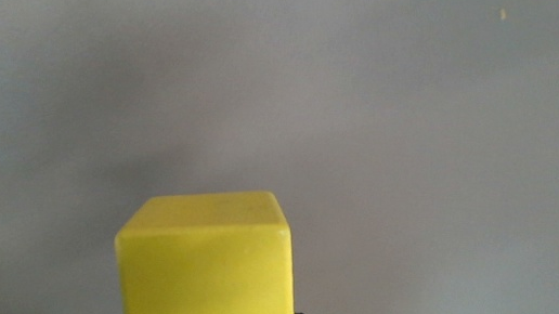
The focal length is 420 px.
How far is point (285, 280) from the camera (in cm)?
11.5
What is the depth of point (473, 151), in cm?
32.9
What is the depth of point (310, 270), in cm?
37.1
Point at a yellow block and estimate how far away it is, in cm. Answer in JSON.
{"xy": [205, 259], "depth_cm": 11.3}
